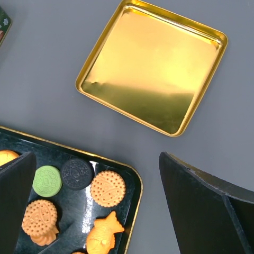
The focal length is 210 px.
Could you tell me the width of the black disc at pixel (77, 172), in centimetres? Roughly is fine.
5 centimetres
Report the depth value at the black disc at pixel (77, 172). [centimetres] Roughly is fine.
29 centimetres
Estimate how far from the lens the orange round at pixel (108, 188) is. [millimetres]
280 millimetres
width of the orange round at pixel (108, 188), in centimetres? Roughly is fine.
5 centimetres
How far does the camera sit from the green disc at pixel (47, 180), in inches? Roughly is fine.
12 inches
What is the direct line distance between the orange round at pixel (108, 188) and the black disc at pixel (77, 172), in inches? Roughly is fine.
2 inches
